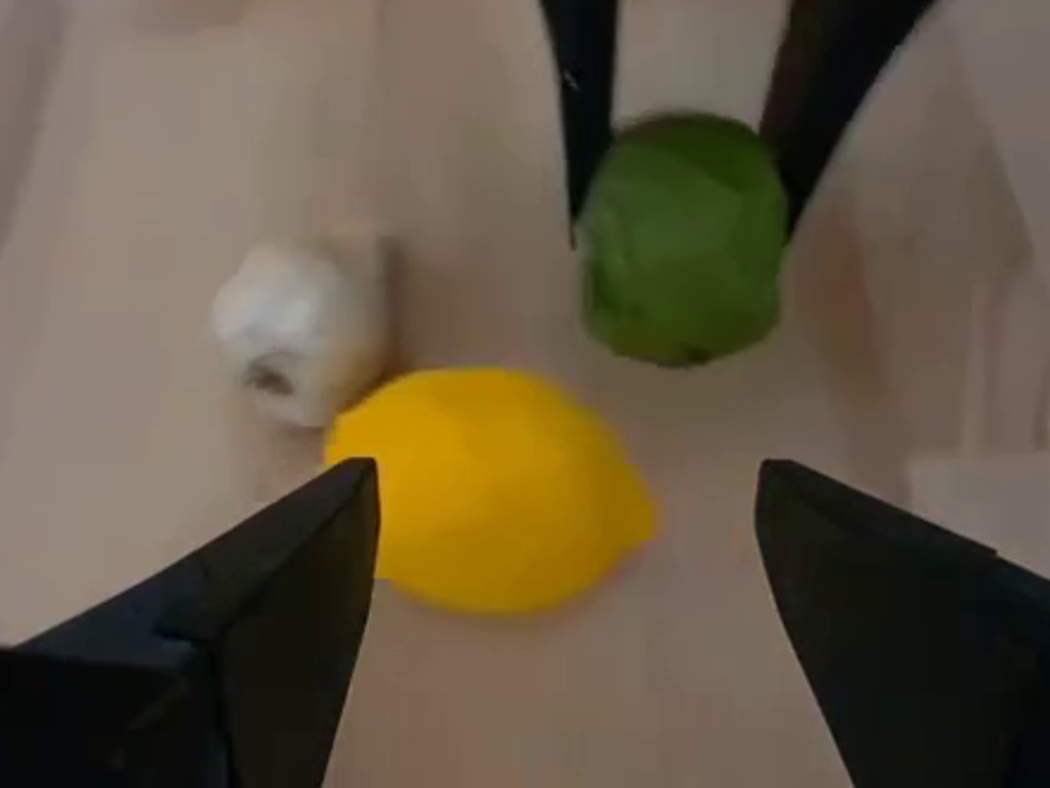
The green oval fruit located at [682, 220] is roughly 3.9 centimeters across.
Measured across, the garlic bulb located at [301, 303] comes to 3.9 centimeters.
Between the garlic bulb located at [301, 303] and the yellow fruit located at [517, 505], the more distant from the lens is the garlic bulb.
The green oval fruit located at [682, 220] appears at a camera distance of 14.2 centimeters.
